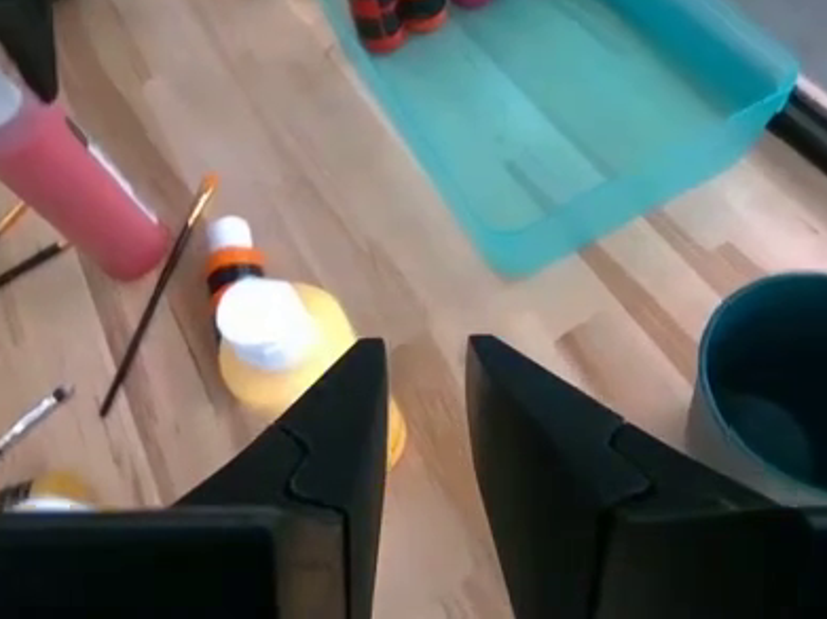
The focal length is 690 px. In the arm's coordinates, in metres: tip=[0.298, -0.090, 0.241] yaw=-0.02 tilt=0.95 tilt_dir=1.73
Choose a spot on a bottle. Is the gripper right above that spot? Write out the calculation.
Bottle: pixel (26, 140)
Going straight down, the gripper lands at: (526, 566)
Offset right in the picture: about -0.210 m
Offset up in the picture: about 0.175 m
Picture right, in the arm's axes = (cos(yaw), sin(yaw)) = (cos(-0.02), sin(-0.02)) = (1.000, -0.020)
Picture up, in the arm's axes = (-sin(yaw), cos(yaw)) = (0.020, 1.000)
Move = offset right * picture right + offset up * picture up = -0.210 * (1.000, -0.020) + 0.175 * (0.020, 1.000) = (-0.206, 0.179) m
Goal = tip + move = (0.298, -0.090) + (-0.206, 0.179) = (0.092, 0.089) m
Length of the move = sqrt((-0.206)^2 + 0.179^2) = 0.273 m
Lined up (within 0.02 m)? 0.273 >= 0.02, so no
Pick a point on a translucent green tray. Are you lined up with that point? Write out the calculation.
Translucent green tray: pixel (584, 96)
Going straight down, the gripper lands at: (526, 566)
Offset right in the picture: about 0.069 m
Offset up in the picture: about 0.274 m
Picture right, in the arm's axes = (cos(yaw), sin(yaw)) = (cos(-0.02), sin(-0.02)) = (1.000, -0.020)
Picture up, in the arm's axes = (-sin(yaw), cos(yaw)) = (0.020, 1.000)
Move = offset right * picture right + offset up * picture up = 0.069 * (1.000, -0.020) + 0.274 * (0.020, 1.000) = (0.074, 0.273) m
Goal = tip + move = (0.298, -0.090) + (0.074, 0.273) = (0.372, 0.183) m
Length of the move = sqrt(0.074^2 + 0.273^2) = 0.283 m
Lined up (within 0.02 m)? 0.283 >= 0.02, so no
